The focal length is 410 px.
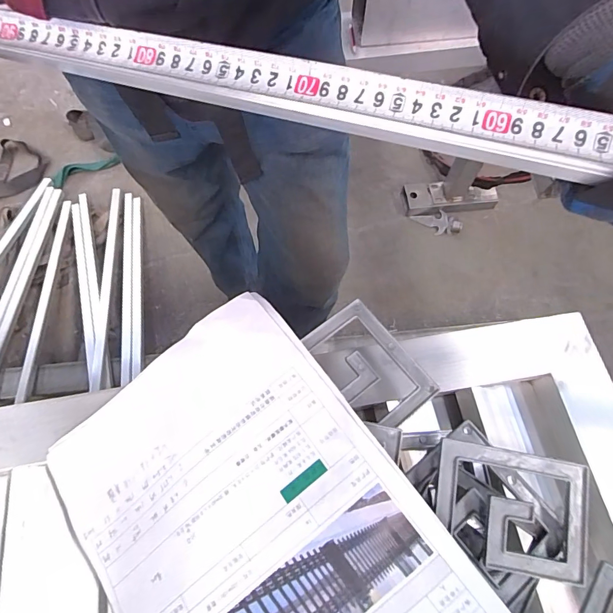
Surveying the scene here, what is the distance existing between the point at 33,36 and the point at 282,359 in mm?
263

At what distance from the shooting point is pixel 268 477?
0.901 feet

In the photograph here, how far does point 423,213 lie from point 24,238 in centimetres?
121.0

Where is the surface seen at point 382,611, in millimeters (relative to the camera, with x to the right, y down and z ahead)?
(46, 183, 244)

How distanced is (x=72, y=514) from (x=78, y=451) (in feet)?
0.145

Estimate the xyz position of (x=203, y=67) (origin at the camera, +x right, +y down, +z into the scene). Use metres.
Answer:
(-0.060, -0.138, 0.235)

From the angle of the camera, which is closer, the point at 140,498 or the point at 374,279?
the point at 140,498

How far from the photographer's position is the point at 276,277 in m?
0.684

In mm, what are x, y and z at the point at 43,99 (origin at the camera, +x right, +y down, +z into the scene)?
(-922, -724, 1430)

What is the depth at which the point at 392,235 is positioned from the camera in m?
1.284

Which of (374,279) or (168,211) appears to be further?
(374,279)

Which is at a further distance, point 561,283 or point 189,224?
point 561,283

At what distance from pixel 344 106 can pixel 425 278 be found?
1.072 m

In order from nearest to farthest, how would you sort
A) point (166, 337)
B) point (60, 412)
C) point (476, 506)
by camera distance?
point (476, 506), point (60, 412), point (166, 337)

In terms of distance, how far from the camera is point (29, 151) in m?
1.360

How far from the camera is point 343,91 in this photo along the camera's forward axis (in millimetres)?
220

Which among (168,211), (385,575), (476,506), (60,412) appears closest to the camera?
(385,575)

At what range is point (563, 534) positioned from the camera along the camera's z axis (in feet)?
0.898

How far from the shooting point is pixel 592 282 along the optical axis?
1207mm

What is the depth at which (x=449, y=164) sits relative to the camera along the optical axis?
125.2cm

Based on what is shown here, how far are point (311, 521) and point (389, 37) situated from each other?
877 millimetres

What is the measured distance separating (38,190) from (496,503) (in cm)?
148.1

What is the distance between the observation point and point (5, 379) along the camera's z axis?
1025 millimetres
